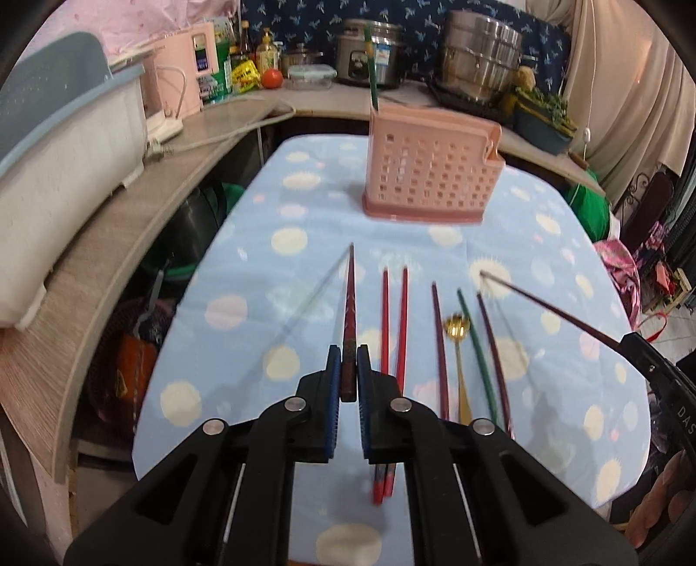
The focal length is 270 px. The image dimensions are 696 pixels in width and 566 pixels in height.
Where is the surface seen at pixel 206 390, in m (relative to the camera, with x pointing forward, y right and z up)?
(0.208, -0.131, -0.099)

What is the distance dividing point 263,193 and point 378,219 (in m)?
0.18

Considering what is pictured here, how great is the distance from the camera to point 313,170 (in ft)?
1.41

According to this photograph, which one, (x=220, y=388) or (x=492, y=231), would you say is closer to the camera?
(x=220, y=388)

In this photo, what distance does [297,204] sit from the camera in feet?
1.21

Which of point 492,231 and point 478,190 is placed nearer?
point 478,190

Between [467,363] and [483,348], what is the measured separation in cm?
2.7

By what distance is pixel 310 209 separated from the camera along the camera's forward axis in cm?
36.3

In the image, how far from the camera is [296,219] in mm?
349

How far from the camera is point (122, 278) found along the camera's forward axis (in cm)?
20.2

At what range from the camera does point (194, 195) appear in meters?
0.49

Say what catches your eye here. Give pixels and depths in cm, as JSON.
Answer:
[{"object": "pink basket", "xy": [431, 174], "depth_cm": 30.6}]

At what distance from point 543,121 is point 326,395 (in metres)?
0.91

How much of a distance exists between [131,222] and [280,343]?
0.24 metres

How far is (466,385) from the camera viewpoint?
8.84 inches

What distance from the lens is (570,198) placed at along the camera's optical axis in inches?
28.78

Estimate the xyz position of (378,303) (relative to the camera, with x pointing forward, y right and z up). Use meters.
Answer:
(0.277, 0.031, -0.022)

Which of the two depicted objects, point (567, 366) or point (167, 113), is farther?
point (167, 113)
